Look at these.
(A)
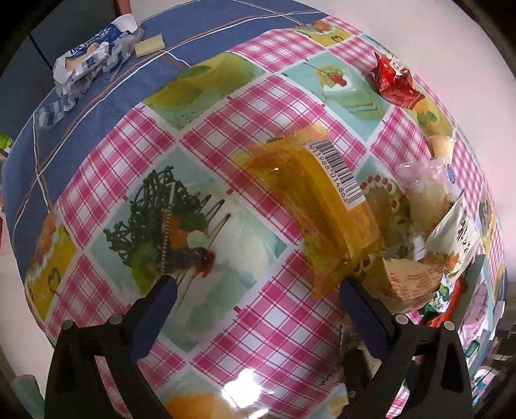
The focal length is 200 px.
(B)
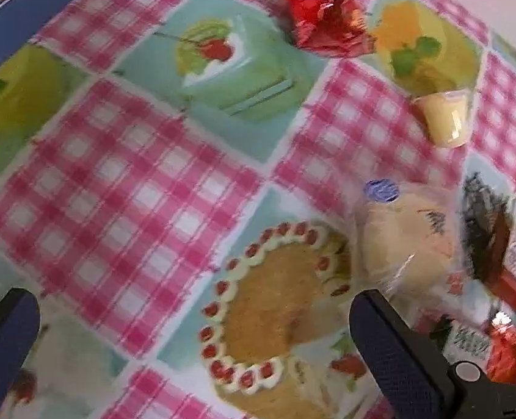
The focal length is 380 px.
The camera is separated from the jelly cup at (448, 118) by 0.230 m.
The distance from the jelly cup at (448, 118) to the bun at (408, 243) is 0.113 m.
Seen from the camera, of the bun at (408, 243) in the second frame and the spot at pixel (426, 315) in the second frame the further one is the spot at pixel (426, 315) in the second frame.
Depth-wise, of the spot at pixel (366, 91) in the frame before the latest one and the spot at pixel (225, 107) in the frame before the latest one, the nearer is the spot at pixel (225, 107) in the frame before the latest one.
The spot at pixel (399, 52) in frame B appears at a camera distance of 0.275 m.
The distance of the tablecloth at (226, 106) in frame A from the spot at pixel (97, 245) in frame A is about 0.159 m.
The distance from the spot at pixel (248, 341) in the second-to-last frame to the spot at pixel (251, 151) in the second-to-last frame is 0.142 m.
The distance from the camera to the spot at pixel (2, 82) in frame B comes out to 0.197 m.
